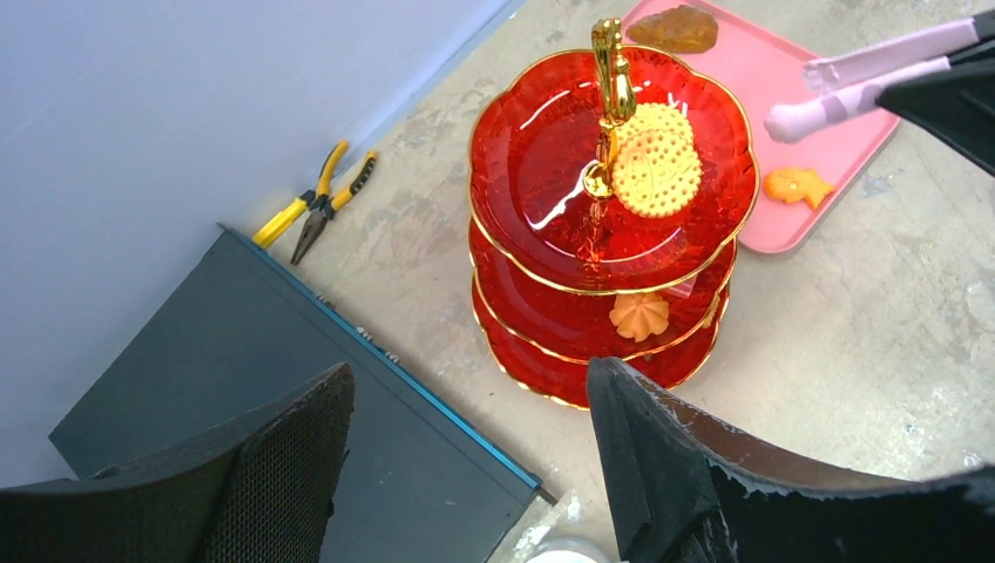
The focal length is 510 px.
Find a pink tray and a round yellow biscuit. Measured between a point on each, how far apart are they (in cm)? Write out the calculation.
Pink tray: pixel (840, 147), depth ≈ 50.2 cm
Round yellow biscuit: pixel (657, 163), depth ≈ 27.5 cm
Difference across the image ≈ 26.5 cm
Depth difference = 50.2 − 27.5 = 22.7 cm
Total distance = √(difference across the image² + depth difference²) = √(26.5² + 22.7²) = 34.9 cm
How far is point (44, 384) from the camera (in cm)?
54.0
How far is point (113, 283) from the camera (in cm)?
52.8
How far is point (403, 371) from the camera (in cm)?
48.0
